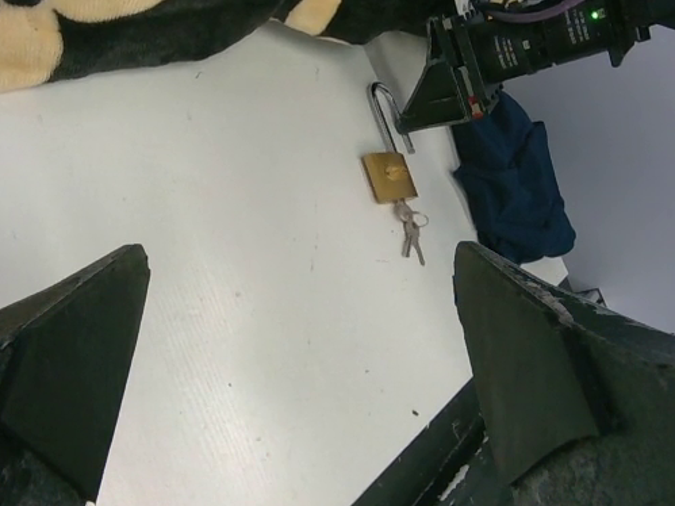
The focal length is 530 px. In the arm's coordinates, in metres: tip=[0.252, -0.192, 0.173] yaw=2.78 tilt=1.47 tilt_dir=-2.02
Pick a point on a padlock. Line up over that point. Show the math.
Padlock: pixel (387, 172)
Spot straight below the gripper: (78, 361)
Gap right in the picture ≈ 0.233 m
Gap up in the picture ≈ 0.201 m
Picture right, in the arm's axes = (cos(yaw), sin(yaw)) = (cos(2.78), sin(2.78)) = (-0.935, 0.354)
Picture up, in the arm's axes = (-sin(yaw), cos(yaw)) = (-0.354, -0.935)
Move = gap right · picture right + gap up · picture up = 0.233 · (-0.935, 0.354) + 0.201 · (-0.354, -0.935) = (-0.289, -0.105) m
Target = tip + move = (0.252, -0.192) + (-0.289, -0.105) = (-0.037, -0.297) m
Length of the move = √((-0.289)² + (-0.105)²) = 0.307 m
Lined up already (within 0.02 m)? 0.307 ≥ 0.02, so no
